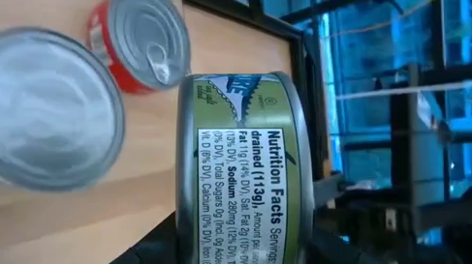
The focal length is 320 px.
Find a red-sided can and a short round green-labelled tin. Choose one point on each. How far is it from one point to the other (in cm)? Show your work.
Red-sided can: at (140, 40), depth: about 23.9 cm
Short round green-labelled tin: at (243, 190), depth: about 7.1 cm
Difference in the image plane: about 11.9 cm
Depth difference = 23.9 - 7.1 = 16.8 cm
Straight-line distance = sqrt(difference in the image plane^2 + depth difference^2) = sqrt(11.9^2 + 16.8^2) = 20.6 cm
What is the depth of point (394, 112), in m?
0.849
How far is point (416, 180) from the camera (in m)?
0.829
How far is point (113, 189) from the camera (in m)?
0.308
